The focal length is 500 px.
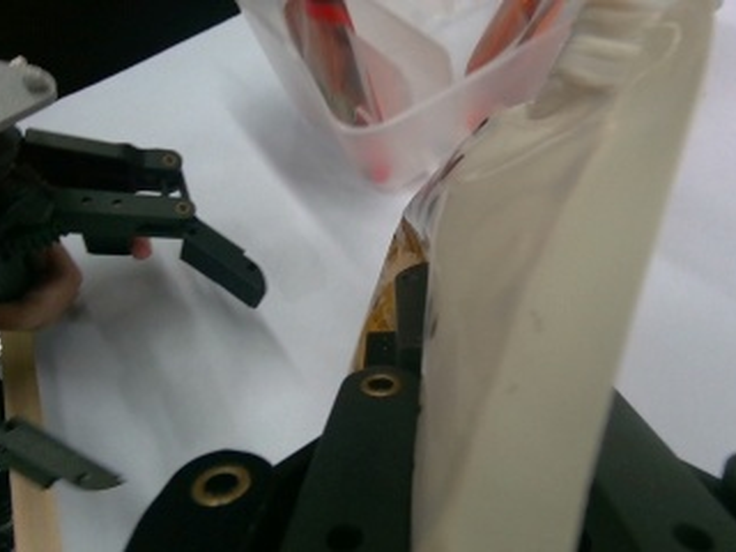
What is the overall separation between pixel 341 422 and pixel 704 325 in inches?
7.11

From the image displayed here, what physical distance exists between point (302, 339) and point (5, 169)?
0.421 ft

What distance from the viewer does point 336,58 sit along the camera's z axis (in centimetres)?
23.6

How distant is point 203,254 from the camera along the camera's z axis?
0.207 meters

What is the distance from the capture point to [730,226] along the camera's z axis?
20.8cm

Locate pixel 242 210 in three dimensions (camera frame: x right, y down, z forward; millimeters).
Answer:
(-73, -39, 300)

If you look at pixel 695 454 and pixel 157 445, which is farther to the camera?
pixel 157 445

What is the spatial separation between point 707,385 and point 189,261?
0.680ft

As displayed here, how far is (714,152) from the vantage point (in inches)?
9.15

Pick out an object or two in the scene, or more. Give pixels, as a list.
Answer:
- clear plastic tub (422, 79)

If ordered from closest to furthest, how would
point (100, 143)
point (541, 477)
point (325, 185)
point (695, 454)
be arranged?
point (541, 477) → point (695, 454) → point (100, 143) → point (325, 185)

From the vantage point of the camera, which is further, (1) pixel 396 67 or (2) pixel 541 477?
(1) pixel 396 67

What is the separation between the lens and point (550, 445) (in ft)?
0.201

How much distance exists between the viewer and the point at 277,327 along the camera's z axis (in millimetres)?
245

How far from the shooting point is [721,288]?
19.3 cm

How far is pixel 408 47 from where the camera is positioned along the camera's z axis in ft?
0.771

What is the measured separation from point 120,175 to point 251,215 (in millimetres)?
90

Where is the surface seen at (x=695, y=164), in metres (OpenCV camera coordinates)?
(0.159, -0.054, 0.231)
